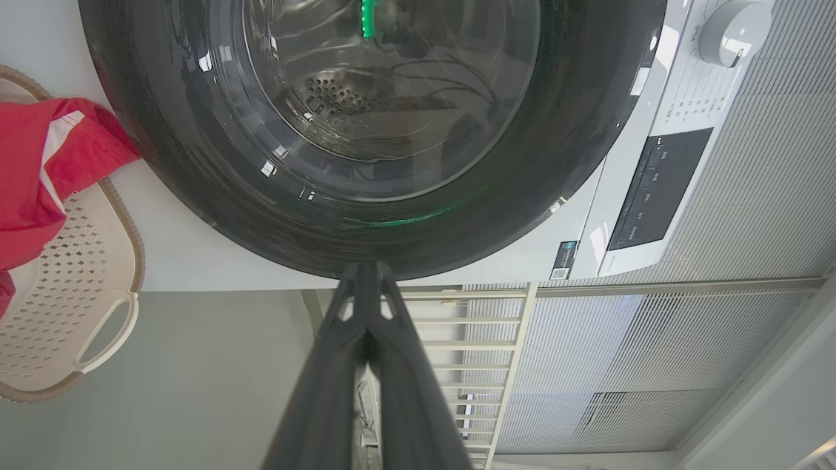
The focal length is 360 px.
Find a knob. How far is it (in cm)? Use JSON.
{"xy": [736, 29], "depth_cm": 29.0}
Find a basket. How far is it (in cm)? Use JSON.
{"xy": [21, 360], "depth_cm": 35.6}
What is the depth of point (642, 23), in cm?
25.9
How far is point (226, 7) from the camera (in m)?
0.33
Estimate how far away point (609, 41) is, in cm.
27.4
